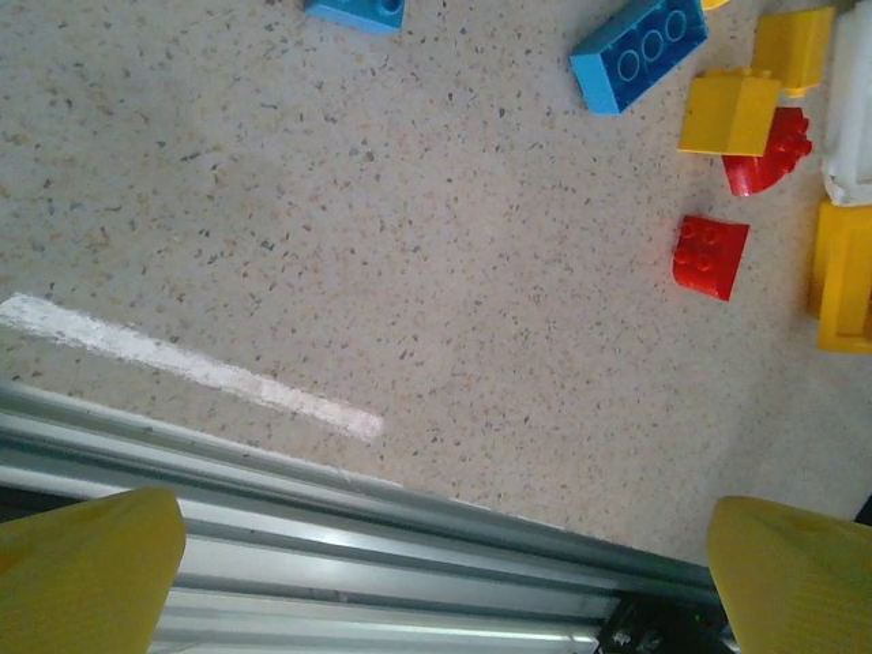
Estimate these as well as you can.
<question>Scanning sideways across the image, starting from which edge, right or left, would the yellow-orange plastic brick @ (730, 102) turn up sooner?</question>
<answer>right</answer>
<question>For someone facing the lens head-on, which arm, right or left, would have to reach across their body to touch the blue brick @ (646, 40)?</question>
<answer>right</answer>
